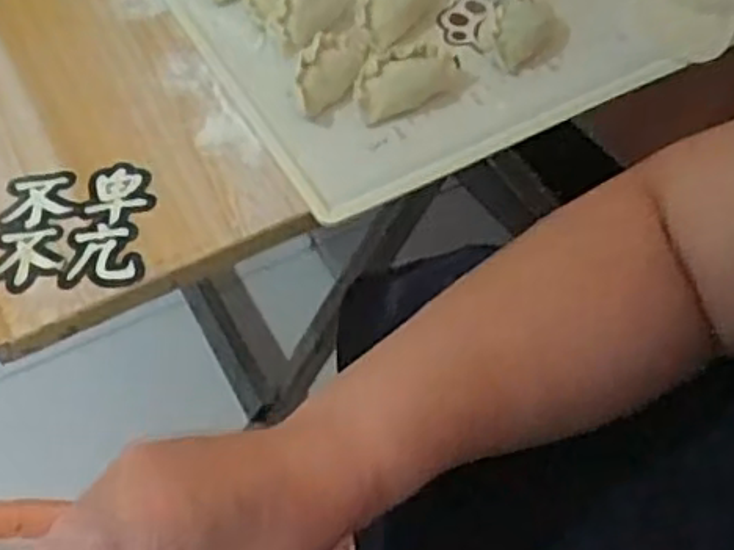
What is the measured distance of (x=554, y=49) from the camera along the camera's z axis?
1.611 ft

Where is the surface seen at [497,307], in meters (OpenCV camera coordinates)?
(0.054, 0.014, 0.377)

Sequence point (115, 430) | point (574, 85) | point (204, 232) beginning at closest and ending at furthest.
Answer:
point (204, 232) < point (574, 85) < point (115, 430)

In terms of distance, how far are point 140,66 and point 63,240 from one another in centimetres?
12.6

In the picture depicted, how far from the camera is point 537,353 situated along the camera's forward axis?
1.208 ft

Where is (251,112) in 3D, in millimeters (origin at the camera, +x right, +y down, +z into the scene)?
(-60, -86, 475)

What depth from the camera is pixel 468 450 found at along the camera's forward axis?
14.23 inches

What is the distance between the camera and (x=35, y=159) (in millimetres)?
465

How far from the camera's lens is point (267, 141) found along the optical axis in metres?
0.47

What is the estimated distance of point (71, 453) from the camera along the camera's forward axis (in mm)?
962

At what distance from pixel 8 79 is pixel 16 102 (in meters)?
0.02

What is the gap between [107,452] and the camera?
38.11 inches

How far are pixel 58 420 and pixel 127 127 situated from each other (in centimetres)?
56.6

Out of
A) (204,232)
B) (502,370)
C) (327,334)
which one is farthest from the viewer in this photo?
(327,334)

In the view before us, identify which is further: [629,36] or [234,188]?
[629,36]

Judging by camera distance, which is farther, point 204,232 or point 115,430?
point 115,430

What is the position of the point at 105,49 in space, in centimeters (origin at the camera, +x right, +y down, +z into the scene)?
(-15.0, -13.0, 51.8)

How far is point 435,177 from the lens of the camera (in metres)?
0.45

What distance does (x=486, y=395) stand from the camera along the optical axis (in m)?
0.36

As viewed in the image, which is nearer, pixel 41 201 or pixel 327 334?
pixel 41 201

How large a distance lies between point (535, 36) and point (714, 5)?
113 millimetres

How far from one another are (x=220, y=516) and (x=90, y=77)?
30.7cm

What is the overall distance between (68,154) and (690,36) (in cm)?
34.2
